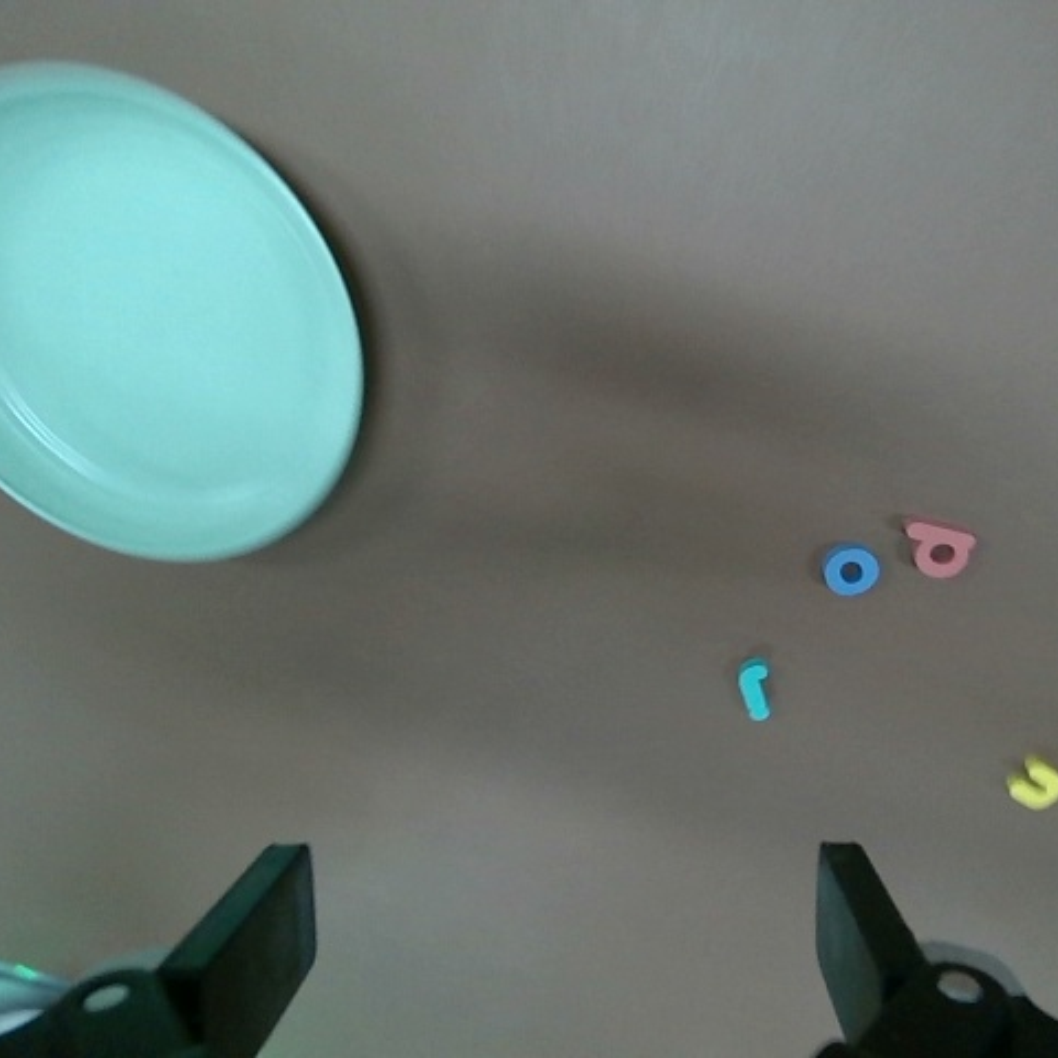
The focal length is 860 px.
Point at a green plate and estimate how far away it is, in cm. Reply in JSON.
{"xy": [137, 336], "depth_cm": 37.2}
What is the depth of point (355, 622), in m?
0.431
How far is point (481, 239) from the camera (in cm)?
35.2
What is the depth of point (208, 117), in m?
0.318
